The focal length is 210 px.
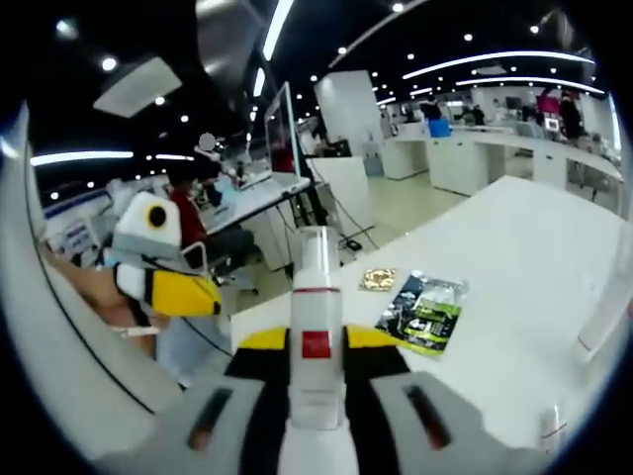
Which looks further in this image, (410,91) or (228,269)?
(410,91)

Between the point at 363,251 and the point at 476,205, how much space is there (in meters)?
1.30

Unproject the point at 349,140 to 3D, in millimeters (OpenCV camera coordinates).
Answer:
(681, -2037, 4067)

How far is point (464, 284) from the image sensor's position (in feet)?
0.93

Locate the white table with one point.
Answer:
(514, 257)

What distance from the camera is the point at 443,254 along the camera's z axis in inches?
14.75

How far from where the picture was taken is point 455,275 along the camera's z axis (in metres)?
0.31

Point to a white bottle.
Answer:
(316, 327)

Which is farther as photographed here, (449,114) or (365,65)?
(449,114)

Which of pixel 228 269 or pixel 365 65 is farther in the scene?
pixel 365 65

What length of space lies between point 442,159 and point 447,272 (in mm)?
2550

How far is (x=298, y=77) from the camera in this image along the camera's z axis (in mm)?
3594

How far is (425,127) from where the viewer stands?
2431 mm

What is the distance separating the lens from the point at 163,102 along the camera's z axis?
2225mm

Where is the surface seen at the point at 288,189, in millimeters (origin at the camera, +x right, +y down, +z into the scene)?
(-66, -103, 454)

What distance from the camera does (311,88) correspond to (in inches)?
168.13

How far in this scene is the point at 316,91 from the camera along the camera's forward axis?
4.10 m

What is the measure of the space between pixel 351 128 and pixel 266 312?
14.478ft

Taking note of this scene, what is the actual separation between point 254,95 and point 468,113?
18.023 ft
